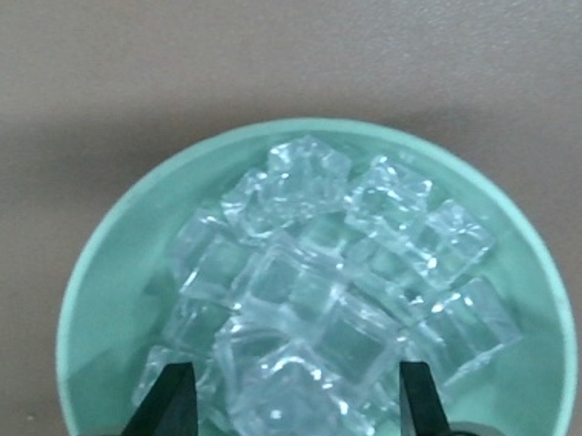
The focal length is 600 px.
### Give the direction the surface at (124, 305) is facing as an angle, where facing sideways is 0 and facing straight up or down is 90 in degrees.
44

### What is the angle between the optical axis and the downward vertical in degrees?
14

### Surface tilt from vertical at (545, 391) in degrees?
19

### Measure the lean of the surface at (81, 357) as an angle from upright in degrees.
28

